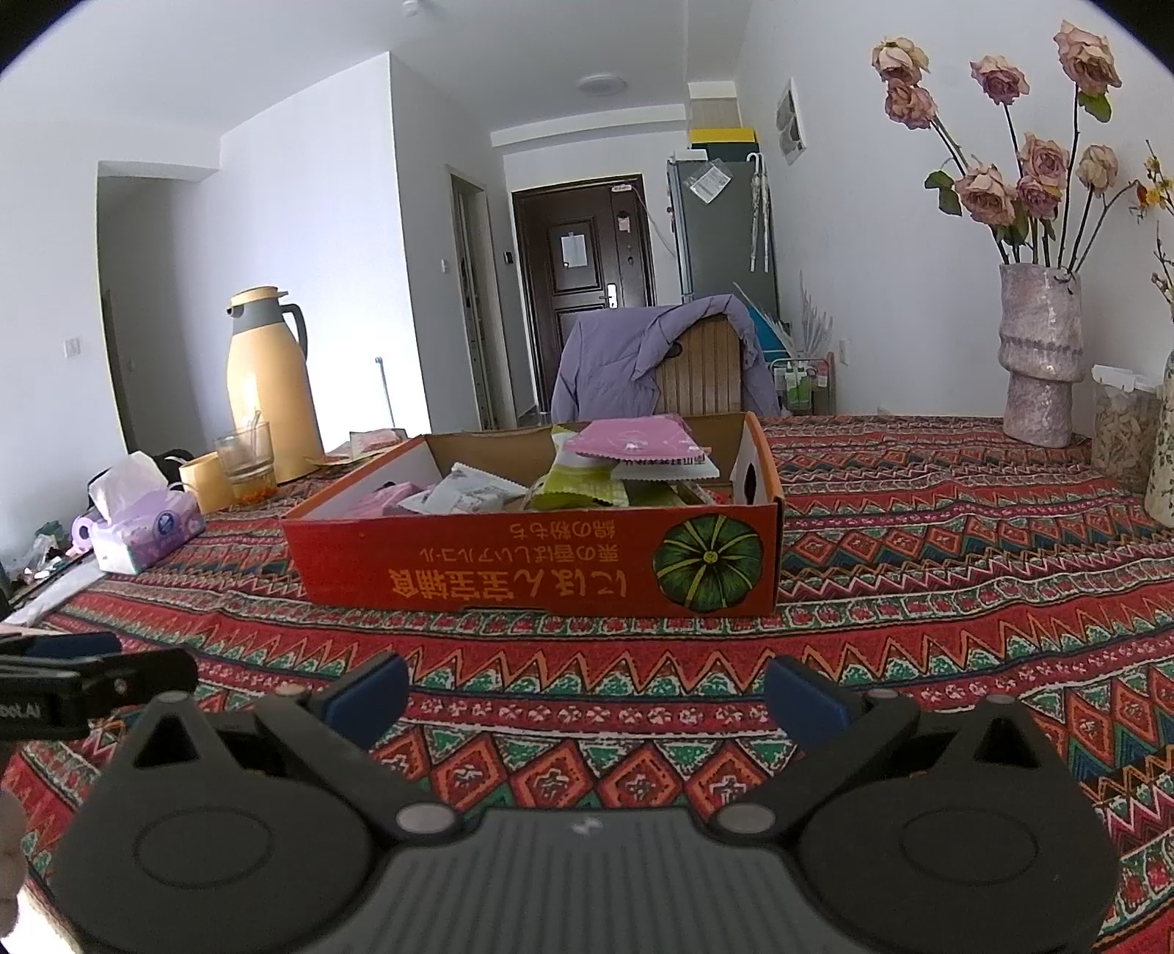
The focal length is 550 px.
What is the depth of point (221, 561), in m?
0.477
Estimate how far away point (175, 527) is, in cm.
52.8
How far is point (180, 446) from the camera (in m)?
3.148
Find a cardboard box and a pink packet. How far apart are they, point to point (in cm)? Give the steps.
Cardboard box: pixel (625, 561), depth: about 29.8 cm
Pink packet: pixel (658, 439), depth: about 31.3 cm
Offset in the image plane: about 7.3 cm
Depth offset = 31.3 - 29.8 = 1.5 cm
Straight-line distance = sqrt(offset in the image plane^2 + depth offset^2) = sqrt(7.3^2 + 1.5^2) = 7.5 cm
